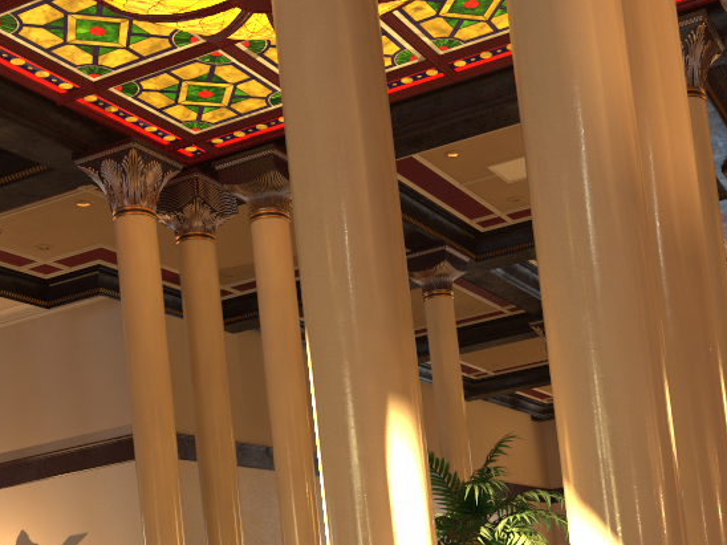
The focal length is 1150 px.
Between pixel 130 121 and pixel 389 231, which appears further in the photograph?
pixel 130 121

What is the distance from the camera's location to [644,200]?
11.5ft

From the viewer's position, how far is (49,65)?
33.0ft

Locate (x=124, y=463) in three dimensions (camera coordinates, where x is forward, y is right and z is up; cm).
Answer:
(1496, -295, -240)

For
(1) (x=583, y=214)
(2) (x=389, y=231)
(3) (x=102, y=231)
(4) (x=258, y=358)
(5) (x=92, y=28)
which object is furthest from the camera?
(4) (x=258, y=358)

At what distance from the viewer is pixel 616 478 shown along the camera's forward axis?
10.4 feet

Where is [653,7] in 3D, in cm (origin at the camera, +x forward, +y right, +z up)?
(440, 105, 96)

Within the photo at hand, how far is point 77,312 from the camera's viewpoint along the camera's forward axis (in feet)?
51.9

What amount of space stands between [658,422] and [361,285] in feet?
3.50

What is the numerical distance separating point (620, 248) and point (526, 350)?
693 inches

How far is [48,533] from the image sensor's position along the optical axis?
604 inches

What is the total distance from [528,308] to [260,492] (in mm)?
4631

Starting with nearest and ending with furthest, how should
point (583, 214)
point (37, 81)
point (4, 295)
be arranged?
point (583, 214) < point (37, 81) < point (4, 295)

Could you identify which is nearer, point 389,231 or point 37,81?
point 389,231

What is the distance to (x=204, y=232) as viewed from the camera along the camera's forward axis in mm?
11545

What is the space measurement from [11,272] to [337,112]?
446 inches

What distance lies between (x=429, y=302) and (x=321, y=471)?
407 inches

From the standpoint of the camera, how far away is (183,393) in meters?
15.6

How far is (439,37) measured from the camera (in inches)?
395

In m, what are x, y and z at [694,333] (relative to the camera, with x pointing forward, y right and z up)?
(4.03, 1.16, -0.20)

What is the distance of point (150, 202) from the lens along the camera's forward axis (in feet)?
35.9

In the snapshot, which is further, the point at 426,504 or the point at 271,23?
the point at 271,23

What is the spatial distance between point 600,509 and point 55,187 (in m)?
9.24
